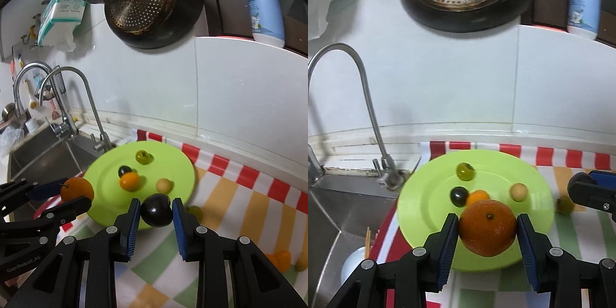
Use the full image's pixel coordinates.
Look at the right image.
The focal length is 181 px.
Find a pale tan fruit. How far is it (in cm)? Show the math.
Pixel: (518, 191)
Edge pixels: (518, 182), (518, 202)
Apparent size = 202 − 182 = 20 px
Actual size ≈ 2.7 cm
Depth = focal length × actual size / apparent size = 181 × 2.7 / 20 = 24.4 cm
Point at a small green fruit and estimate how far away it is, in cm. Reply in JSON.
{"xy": [465, 171], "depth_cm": 27.8}
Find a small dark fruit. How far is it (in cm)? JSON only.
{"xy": [459, 196], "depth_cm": 23.9}
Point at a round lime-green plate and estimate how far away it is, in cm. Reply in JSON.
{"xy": [431, 208], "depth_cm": 24.5}
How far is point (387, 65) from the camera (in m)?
0.253
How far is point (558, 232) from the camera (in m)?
0.222
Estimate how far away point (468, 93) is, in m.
0.296
